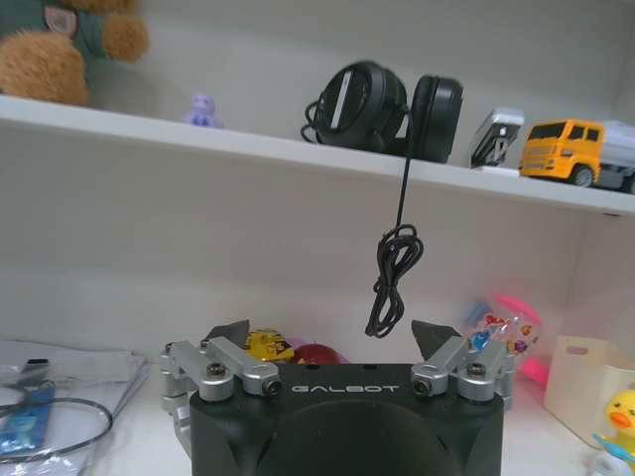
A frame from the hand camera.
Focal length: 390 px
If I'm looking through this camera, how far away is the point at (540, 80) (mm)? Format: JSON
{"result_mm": 633}

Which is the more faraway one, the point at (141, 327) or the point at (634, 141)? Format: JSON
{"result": "point at (141, 327)"}

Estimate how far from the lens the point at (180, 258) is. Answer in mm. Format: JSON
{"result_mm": 591}

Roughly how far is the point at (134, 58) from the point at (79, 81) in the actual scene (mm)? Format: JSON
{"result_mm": 122}

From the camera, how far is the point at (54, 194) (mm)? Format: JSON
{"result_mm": 548}

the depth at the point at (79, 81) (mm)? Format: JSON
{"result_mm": 367}

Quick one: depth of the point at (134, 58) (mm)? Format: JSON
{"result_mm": 466}

